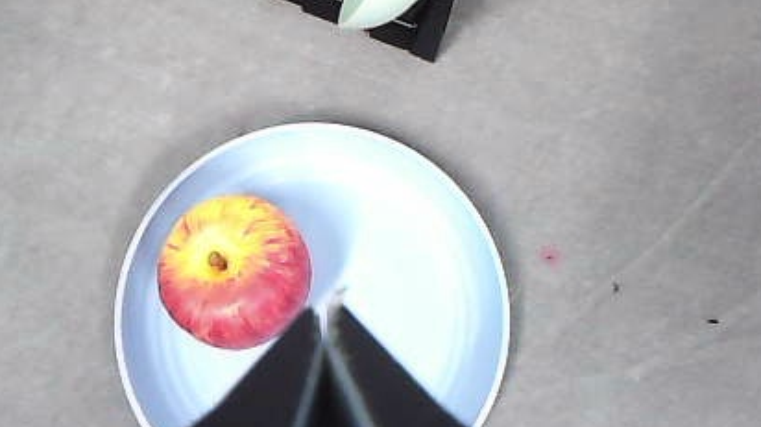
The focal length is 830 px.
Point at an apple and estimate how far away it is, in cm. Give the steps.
Position in the image: (233, 261)
Opposite edges: (180, 326), (287, 219)
Size in the image = √((287 - 180)² + (326 - 219)²) = 151 px
True size ≈ 7.1 cm
Depth = focal length · true size / size in the image = 830 · 7.1 / 151 = 39.0 cm
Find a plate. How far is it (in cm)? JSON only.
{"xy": [398, 239], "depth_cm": 45.5}
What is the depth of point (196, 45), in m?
0.49
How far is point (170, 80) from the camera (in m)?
0.48
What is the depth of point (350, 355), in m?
0.11
